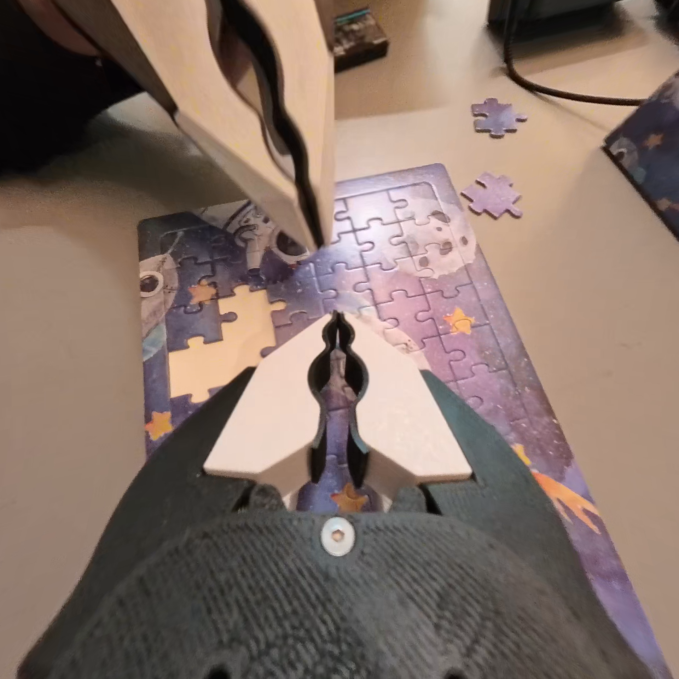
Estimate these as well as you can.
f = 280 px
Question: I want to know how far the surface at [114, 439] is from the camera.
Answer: 15.0 centimetres.

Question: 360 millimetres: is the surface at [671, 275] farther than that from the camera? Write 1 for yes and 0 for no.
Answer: 0

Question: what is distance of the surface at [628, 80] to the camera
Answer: 22.6 centimetres.

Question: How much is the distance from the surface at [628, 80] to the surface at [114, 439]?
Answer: 43.9 centimetres.

